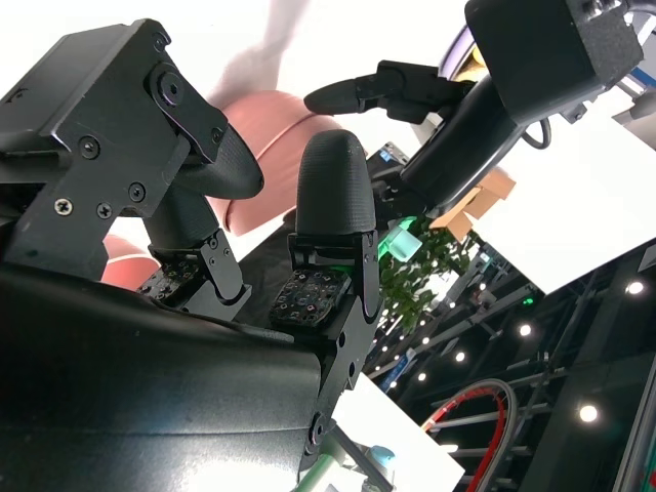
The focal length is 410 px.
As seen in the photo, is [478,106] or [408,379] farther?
[408,379]

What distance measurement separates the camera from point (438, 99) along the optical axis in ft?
0.882

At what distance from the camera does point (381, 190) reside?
0.947ft

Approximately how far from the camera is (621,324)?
3.506m

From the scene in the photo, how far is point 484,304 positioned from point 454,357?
0.778m

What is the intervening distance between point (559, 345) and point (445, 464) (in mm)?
2556

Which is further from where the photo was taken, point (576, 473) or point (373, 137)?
point (576, 473)

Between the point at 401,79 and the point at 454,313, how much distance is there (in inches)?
205.34

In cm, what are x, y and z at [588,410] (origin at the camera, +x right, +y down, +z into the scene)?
(202.7, 127.3, 313.9)

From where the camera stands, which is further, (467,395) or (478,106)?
(467,395)

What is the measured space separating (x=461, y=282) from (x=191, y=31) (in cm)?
513.4

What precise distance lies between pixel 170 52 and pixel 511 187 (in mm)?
2308

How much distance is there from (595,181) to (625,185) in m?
0.129

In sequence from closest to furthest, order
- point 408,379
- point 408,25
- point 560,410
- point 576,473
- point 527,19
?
point 527,19
point 408,25
point 576,473
point 560,410
point 408,379

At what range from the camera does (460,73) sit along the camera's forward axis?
68.6 cm

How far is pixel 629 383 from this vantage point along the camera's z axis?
3.019m

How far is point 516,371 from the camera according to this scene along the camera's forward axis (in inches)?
170.43

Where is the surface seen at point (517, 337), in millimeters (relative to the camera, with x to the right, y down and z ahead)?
(2213, 1059, 4781)

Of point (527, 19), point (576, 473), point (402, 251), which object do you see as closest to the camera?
point (527, 19)

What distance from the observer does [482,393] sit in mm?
4548

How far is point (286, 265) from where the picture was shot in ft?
3.088

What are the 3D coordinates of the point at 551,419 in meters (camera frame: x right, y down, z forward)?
(1.863, 1.443, 3.370)

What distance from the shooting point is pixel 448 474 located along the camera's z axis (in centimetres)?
203.6
